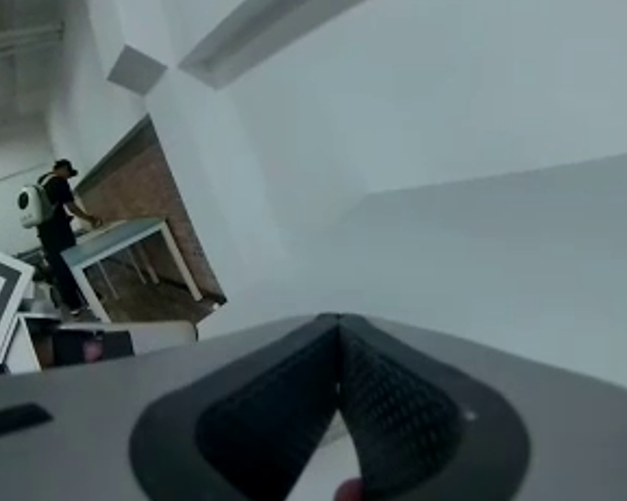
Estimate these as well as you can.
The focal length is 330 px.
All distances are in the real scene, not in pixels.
I want to know how far the spot at (120, 64) is from the spot at (545, 125).
Answer:
Estimated: 1.59m.
Work out how far the spot at (127, 96) is from the camera's viewpoint.
Answer:
The camera is 1.72m from the spot at (127, 96).
The spot at (545, 125) or the spot at (140, 262): which one is nearer the camera?
Answer:
The spot at (545, 125) is closer to the camera.
